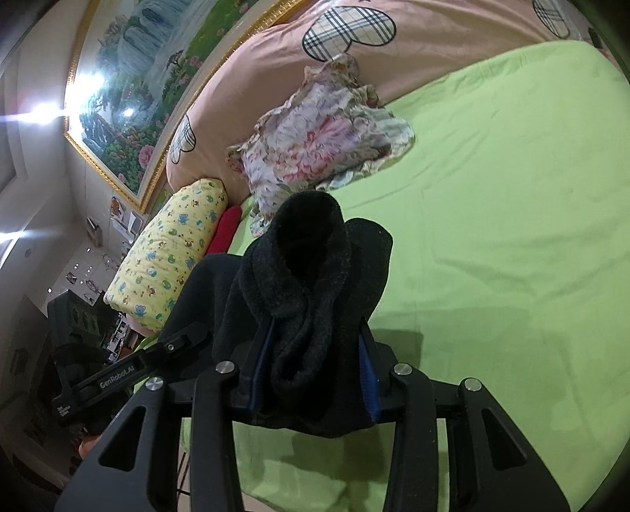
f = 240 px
1. depth from camera for the surface at (232, 153)
63.6 cm
2. depth from camera for the surface at (274, 69)
42.4 cm
3. depth from camera for the surface at (259, 74)
43.7 cm
4. depth from camera for the surface at (353, 329)
11.1 cm
5. depth from camera for the surface at (280, 422)
10.6 cm
